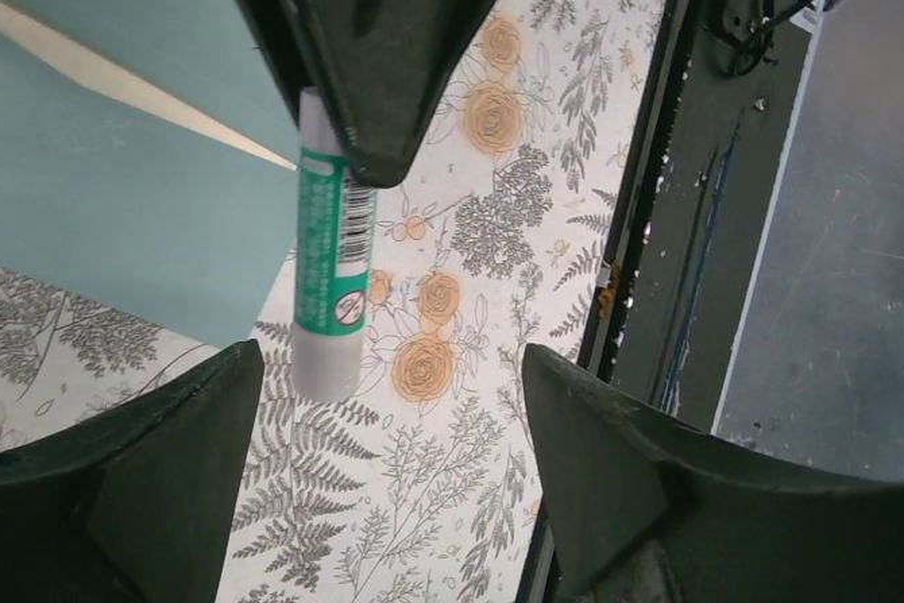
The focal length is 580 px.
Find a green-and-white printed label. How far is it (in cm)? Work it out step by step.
Pixel: (335, 201)
Opposite edges: (296, 241), (372, 245)
Span in pixels = √((372 − 296)² + (245 − 241)²) = 76 px
Actual span ≈ 1.9 cm
Distance from the camera = focal length × actual span / span in pixels = 580 × 1.9 / 76 = 14.5 cm
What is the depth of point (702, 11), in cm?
38.7
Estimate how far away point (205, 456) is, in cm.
10.6
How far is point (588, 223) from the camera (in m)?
0.371
